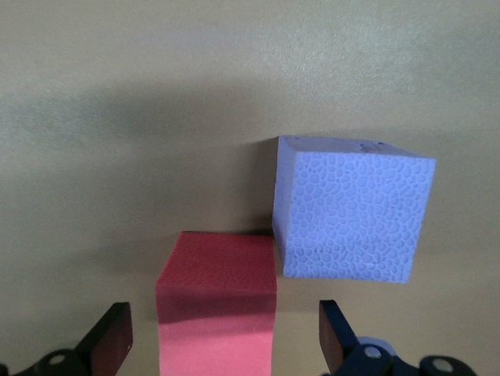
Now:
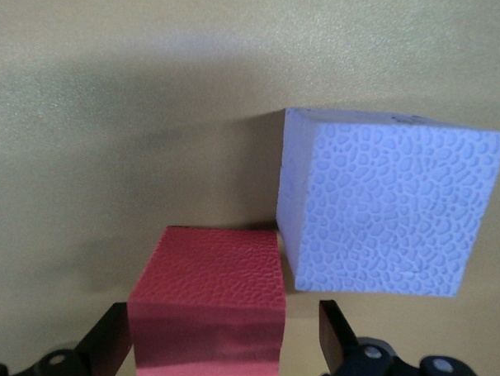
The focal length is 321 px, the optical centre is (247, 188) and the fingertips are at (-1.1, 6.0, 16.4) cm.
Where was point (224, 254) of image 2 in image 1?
[228, 253]
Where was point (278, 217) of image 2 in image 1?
[273, 223]
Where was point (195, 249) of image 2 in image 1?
[206, 249]
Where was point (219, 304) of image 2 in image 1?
[225, 288]
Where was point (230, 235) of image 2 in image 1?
[234, 239]
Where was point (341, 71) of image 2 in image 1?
[322, 107]
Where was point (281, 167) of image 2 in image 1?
[276, 182]
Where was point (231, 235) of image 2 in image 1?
[234, 238]
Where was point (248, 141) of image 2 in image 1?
[249, 162]
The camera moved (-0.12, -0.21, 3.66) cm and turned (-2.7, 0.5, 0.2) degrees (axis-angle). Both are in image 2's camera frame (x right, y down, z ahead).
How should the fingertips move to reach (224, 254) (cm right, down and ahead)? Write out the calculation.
Same point in image 1: (228, 253)
Lens distortion: small
With the camera's turn undone = (228, 253) rotated by (2.7, -0.5, -0.2) degrees = (226, 237)
Disparity in y = 237 - 254 = -17 px
Pixels from centre = 237 - 188 = 49 px
Depth = (focal length · move down - pixels from centre · move ahead) / disparity = (321 · (-0.21) - 49 · 3.66) / (-17) = (-67.41 - 179.34) / (-17) = -246.75 / (-17) = 14.5 cm
Right of the camera = (x - centre x) · depth / focal length = (224 - 247) · 14.5 / 321 = -1.0 cm
Down from the camera = (y - centre y) · depth / focal length = (254 - 188) · 14.5 / 321 = 3.0 cm
Offset = (right, down, depth) - fingertips = (-1.0, 3.0, 14.5) - (-1.1, 6.0, 16.4) = (0.1, -3.0, -1.9) cm
Between the fingers? no
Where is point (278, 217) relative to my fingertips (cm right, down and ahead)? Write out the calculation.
Same point in image 1: (273, 223)
Lens distortion: small
With the camera's turn undone = (273, 223) rotated by (2.7, -0.5, -0.2) degrees = (270, 208)
Disparity in y = 208 - 217 = -9 px, too small to triangulate
Estimated depth ≈ 16.1 cm
Right of the camera = (x - centre x) · depth / focal length = (278 - 247) · 16.1 / 321 = 1.6 cm
Down from the camera = (y - centre y) · depth / focal length = (217 - 188) · 16.1 / 321 = 1.5 cm
Offset = (right, down, depth) - fingertips = (1.6, 1.5, 16.1) - (-1.1, 6.0, 16.4) = (2.7, -4.5, -0.3) cm
Between the fingers? no
